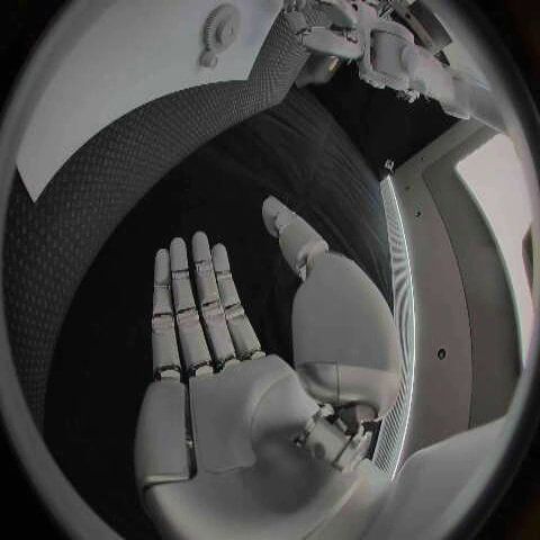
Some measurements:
Next, the distance between the spot at 195,133 and the spot at 147,167. Use centimeters. Leave out the unit.
Answer: 11.3
Where along the depth axis is the spot at 190,147, counting from the camera? Use centimeters. Leave out the unit.
Answer: 25.3
the depth at the spot at 195,133? Use centimeters. Leave out the unit.
Answer: 23.3
Checking: how far is the spot at 147,167 from my camera right now? Use centimeters. Leave out the unit.
Answer: 17.5
Any idea how far the spot at 190,147 is from the spot at 155,151? Use centimeters. Leave out the unit.
Answer: 10.0
I need to know which of the spot at 155,151 and the spot at 234,102 is farther from the camera.
Answer: spot at 234,102
